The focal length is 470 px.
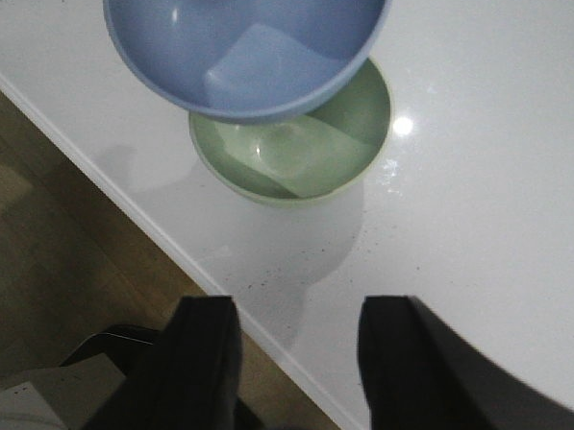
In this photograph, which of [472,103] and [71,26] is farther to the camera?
[71,26]

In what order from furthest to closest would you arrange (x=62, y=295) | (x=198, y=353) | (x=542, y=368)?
(x=62, y=295)
(x=542, y=368)
(x=198, y=353)

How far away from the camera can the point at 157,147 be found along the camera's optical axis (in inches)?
14.70

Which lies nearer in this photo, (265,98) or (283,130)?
(265,98)

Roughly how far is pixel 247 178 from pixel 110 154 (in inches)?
4.86

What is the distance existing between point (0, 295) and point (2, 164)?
0.381 meters

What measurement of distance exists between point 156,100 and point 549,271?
323 mm

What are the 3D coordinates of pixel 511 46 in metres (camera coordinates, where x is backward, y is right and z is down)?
(-0.399, 0.189, -0.142)

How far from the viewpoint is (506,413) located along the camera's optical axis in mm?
69

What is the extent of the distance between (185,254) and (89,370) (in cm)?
62.3

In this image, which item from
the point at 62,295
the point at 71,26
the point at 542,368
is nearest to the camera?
the point at 542,368

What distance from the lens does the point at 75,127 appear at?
38.2 cm

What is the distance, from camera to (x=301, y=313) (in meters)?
0.324

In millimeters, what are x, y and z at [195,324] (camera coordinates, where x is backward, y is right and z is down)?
(-97, -19, 22)

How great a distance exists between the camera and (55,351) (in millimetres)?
1162

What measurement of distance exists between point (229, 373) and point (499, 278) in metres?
0.282

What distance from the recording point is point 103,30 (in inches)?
16.42

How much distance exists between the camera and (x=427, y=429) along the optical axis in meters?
0.072

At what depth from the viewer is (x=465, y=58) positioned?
39.6 cm

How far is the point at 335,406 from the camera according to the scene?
0.995 ft

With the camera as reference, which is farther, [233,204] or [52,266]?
[52,266]

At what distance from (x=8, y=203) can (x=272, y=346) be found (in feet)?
4.104

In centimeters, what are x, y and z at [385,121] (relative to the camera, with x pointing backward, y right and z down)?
(-30.5, 6.3, -6.1)
